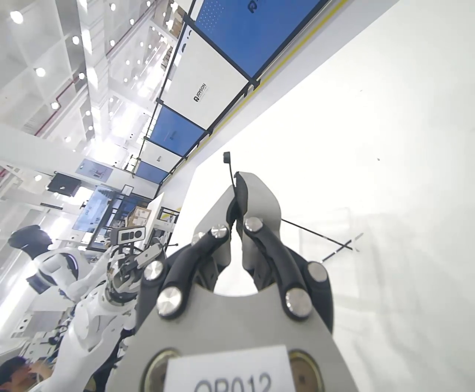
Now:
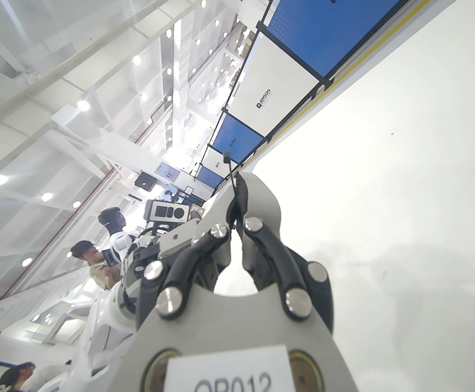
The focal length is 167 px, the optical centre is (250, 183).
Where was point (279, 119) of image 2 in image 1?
[220, 112]
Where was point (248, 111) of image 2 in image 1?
[186, 104]
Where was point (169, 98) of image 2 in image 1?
[81, 75]
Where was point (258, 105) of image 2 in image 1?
[195, 98]
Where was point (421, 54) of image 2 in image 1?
[277, 122]
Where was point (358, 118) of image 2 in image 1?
[252, 153]
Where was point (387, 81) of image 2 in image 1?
[265, 133]
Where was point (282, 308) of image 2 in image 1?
on the gripper
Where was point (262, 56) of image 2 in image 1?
[192, 50]
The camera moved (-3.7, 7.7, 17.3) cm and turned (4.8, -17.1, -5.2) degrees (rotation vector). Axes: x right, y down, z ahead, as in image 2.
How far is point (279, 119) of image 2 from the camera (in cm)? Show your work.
Same point in image 1: (220, 112)
Lens distortion: small
Without the rotation = (220, 112) rotated by (-4.8, 17.1, 5.2) degrees = (276, 128)
Parallax in y = 128 − 119 = 9 px, too small to triangulate
Estimated depth ≈ 256.9 cm
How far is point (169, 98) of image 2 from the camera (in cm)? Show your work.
Same point in image 1: (81, 75)
Lens distortion: small
Without the rotation = (81, 75) rotated by (-4.8, 17.1, 5.2) degrees = (172, 103)
Parallax in y = 103 − 98 = 5 px, too small to triangulate
Estimated depth ≈ 480.8 cm
